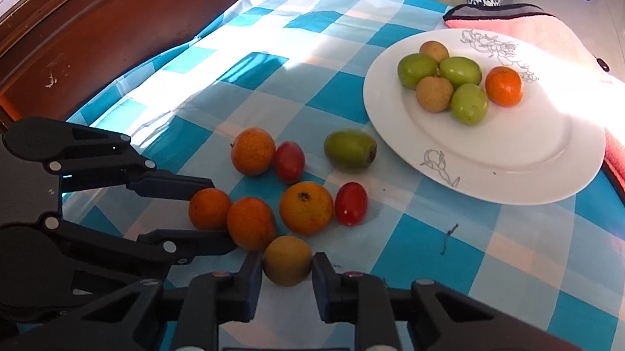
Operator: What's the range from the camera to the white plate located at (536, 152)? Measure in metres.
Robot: 0.177 metres
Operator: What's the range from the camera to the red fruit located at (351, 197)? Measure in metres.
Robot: 0.184 metres
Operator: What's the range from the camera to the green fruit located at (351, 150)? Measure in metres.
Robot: 0.200 metres
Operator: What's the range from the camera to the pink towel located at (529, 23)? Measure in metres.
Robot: 0.239 metres
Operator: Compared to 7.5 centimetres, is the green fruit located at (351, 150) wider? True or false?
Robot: false
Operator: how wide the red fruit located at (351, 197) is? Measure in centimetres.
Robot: 1.9 centimetres
